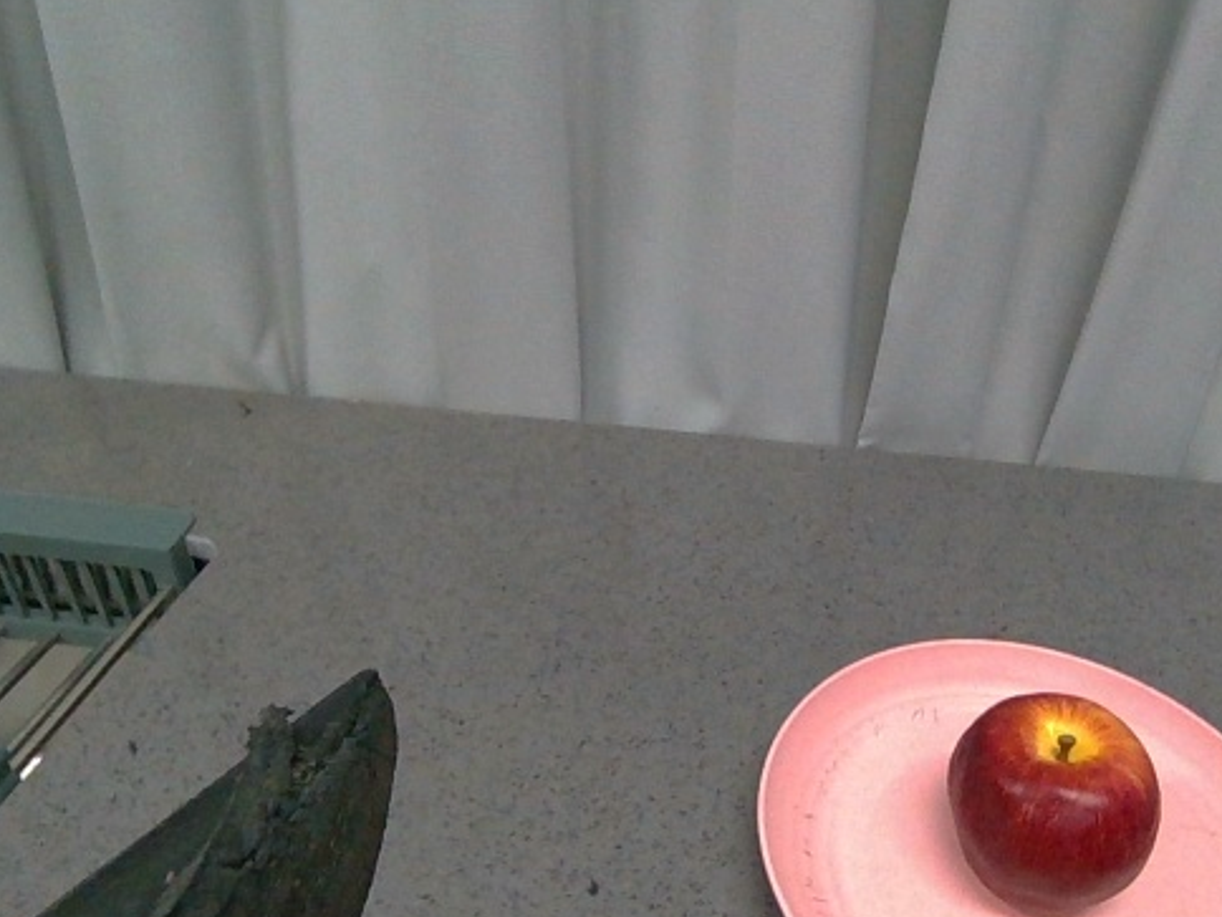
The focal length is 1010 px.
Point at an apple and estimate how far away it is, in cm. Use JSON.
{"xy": [1051, 781], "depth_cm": 36.7}
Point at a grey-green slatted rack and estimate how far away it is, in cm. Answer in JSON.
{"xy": [31, 587], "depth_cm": 61.0}
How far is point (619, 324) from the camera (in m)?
0.699
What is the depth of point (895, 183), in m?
0.631
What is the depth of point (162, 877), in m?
0.070
